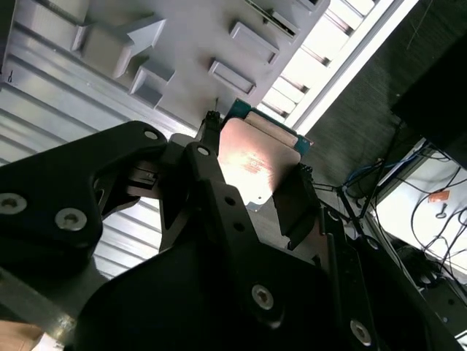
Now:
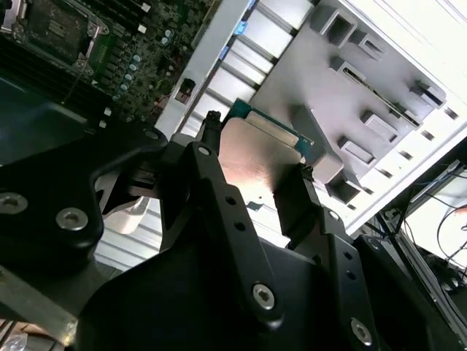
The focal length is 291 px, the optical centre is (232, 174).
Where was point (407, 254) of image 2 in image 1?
hidden
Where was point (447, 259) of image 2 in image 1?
[423, 250]
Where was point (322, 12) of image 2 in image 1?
out of view
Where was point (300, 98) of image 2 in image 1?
[146, 4]
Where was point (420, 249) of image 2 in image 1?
[395, 239]
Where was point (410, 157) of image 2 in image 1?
[306, 90]
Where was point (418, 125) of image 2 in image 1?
[294, 35]
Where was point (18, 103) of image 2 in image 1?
out of view
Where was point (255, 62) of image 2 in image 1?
out of view
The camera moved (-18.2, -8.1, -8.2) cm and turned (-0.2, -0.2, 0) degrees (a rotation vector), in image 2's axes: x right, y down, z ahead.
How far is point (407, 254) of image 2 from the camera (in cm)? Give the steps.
Match in image 1: hidden, so can't triangulate
Depth by eye ≈ 119.0 cm
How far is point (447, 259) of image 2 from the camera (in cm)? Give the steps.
Match in image 1: (423, 250)
Lens distortion: small
With the camera's turn undone = (423, 250) rotated by (0.2, 0.2, 0) degrees = (424, 249)
Parallax in x = 424 − 447 = -23 px
Pixels from centre = 424 − 232 = 192 px
Depth = (focal length × move right − pixels from centre × move ahead) ÷ parallax = (291 × (-18.2) − 192 × (-8.2)) ÷ (-23) = (-5296.2 − (-1574.4)) ÷ (-23) = -3721.8 ÷ (-23) = 161.8 cm
